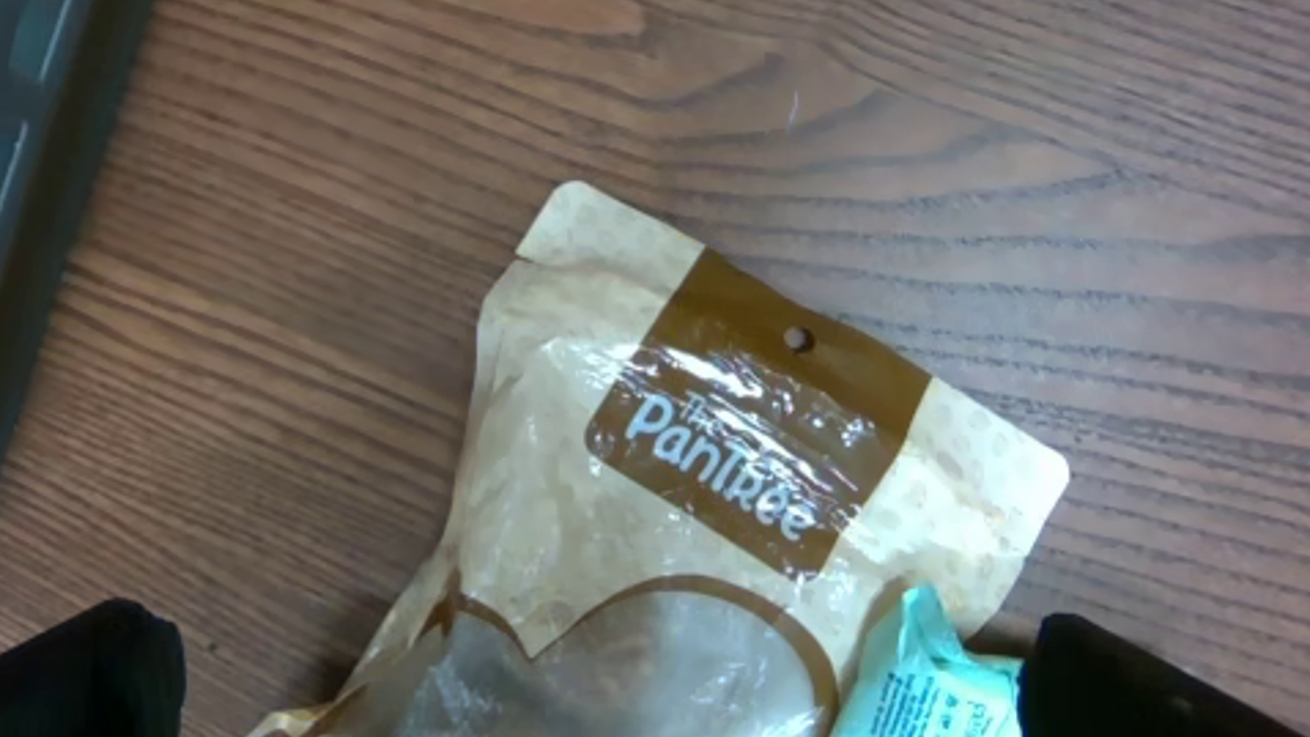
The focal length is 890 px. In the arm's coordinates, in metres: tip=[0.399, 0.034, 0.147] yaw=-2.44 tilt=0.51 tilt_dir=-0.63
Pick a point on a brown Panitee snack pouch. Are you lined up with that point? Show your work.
Brown Panitee snack pouch: at (733, 475)
Going straight down, the gripper lands at: (654, 495)
Error right in the image ≈ 0.019 m
Error up in the image ≈ 0.004 m
Image right, in the arm's axes = (cos(yaw), sin(yaw)) = (cos(-2.44), sin(-2.44)) = (-0.764, -0.645)
Image up, in the arm's axes = (-sin(yaw), cos(yaw)) = (0.645, -0.764)
Move = error right × image right + error up × image up = 0.019 × (-0.764, -0.645) + 0.004 × (0.645, -0.764) = (-0.012, -0.015) m
New position = tip + move = (0.399, 0.034) + (-0.012, -0.015) = (0.387, 0.019) m
Length of the move = √((-0.012)² + (-0.015)²) = 0.019 m
Lined up (within 0.02 m)? 0.019 < 0.02, so yes
